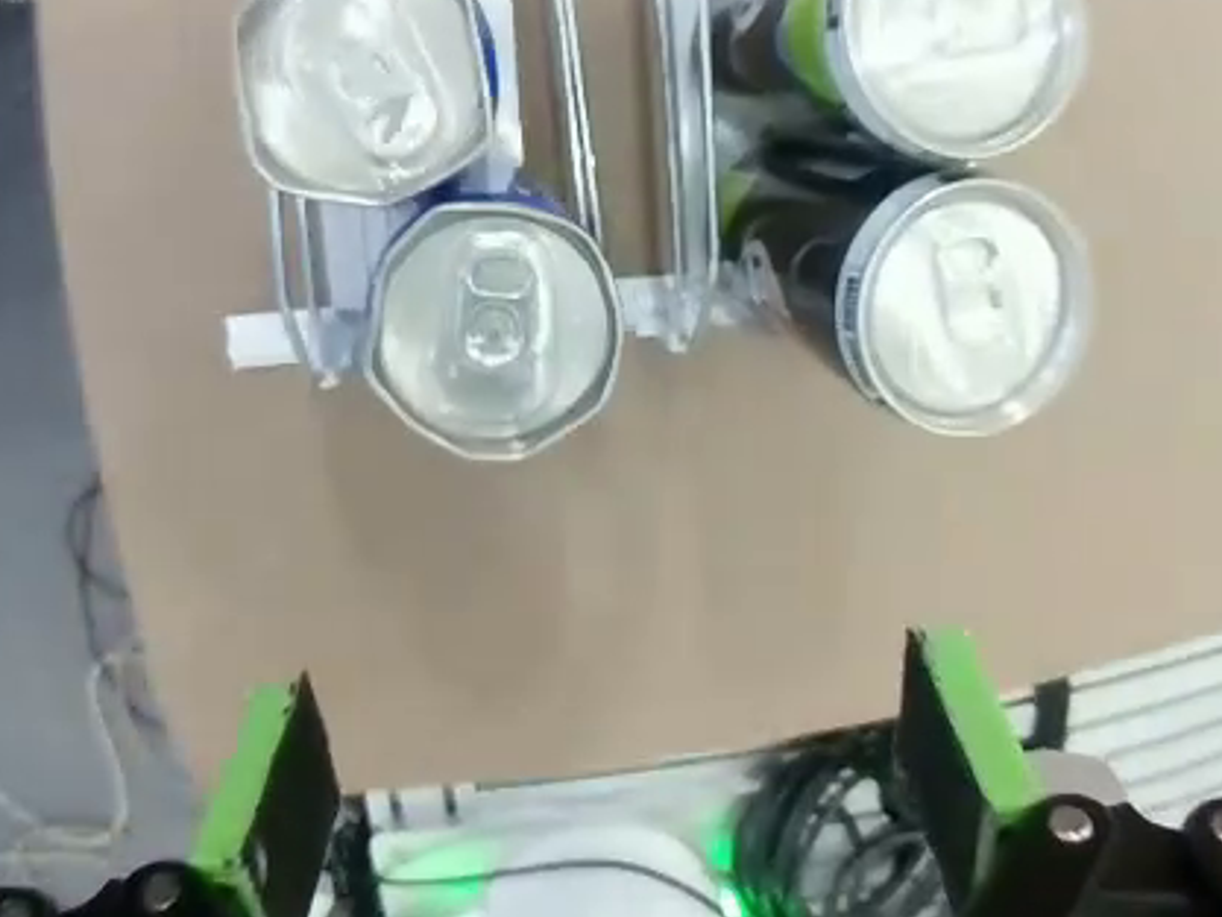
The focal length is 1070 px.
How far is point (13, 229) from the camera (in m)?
1.176
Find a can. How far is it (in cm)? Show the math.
Pixel: (367, 51)
Edge pixels: (238, 76), (496, 76)
Span in the image = 496 - 238 = 258 px
Actual span ≈ 4.7 cm
Depth = focal length × actual span / span in the image = 1070 × 4.7 / 258 = 19.5 cm
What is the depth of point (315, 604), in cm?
36.4
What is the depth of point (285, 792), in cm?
11.6
